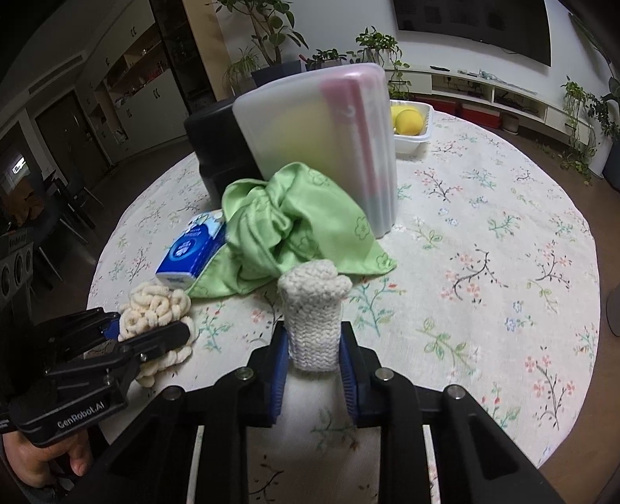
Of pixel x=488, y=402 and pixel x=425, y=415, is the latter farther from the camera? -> no
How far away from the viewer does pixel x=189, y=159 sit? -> 16.8 inches
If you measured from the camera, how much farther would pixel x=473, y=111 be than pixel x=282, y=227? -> 47.0 inches
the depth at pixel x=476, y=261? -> 5.9 inches
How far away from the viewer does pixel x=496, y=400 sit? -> 3.4 inches
